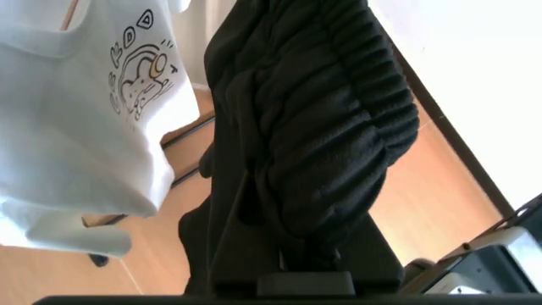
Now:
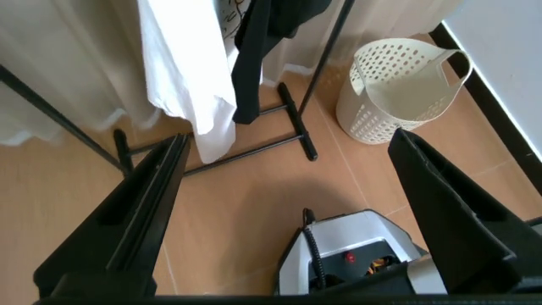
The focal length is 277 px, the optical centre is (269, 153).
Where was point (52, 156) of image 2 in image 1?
out of view
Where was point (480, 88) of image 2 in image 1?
[400, 61]
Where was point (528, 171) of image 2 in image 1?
[443, 132]
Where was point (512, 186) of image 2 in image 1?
[433, 148]
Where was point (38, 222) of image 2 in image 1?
out of view
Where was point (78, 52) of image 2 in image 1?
out of view
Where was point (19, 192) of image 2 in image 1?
out of view
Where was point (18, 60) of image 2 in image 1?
out of view
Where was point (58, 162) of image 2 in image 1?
out of view
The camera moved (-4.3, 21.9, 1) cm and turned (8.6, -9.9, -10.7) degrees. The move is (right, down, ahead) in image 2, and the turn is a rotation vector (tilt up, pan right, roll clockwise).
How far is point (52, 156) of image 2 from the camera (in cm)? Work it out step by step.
Same point in image 1: out of view, so can't triangulate
Depth by eye ≈ 115.1 cm
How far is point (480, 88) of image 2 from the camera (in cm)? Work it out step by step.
Same point in image 1: (400, 61)
Lens distortion: small
Corrected for the turn = (400, 61) rotated by (-8.6, 9.9, 10.7) degrees = (471, 130)
Shift in y = 130 − 88 = 42 px
Pixels from centre = 130 − 153 = -23 px
Depth = (focal length × move down − pixels from centre × move ahead) ÷ shift = (277 × 21.9 − (-23) × 1) ÷ 42 = (6066.3 − (-23)) ÷ 42 = 6089.3 ÷ 42 = 145.0 cm
